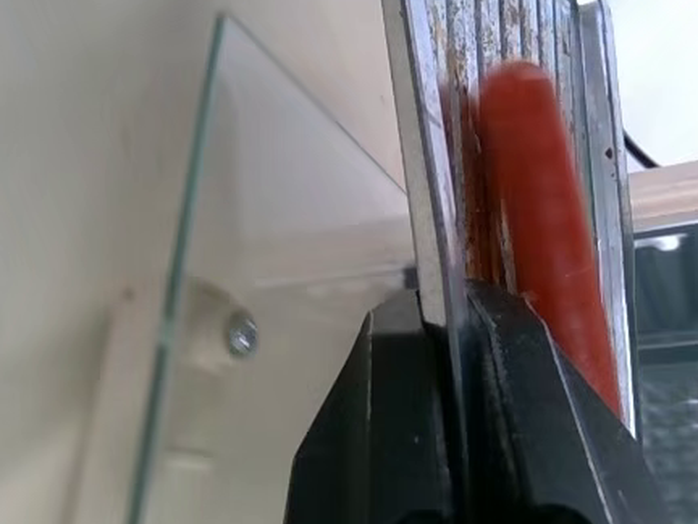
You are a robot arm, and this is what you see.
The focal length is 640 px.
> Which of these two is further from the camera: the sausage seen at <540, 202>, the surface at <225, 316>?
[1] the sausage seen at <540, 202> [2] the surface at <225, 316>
2
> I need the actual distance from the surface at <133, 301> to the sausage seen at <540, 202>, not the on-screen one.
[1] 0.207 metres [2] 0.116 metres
2
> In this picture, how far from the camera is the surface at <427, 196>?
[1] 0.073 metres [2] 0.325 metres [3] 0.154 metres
1
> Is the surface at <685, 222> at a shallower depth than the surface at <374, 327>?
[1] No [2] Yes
1
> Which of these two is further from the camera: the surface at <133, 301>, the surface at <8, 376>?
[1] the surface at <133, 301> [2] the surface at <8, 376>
1
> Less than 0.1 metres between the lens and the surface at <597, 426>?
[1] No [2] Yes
2
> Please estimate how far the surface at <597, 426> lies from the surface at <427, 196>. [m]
0.031 metres
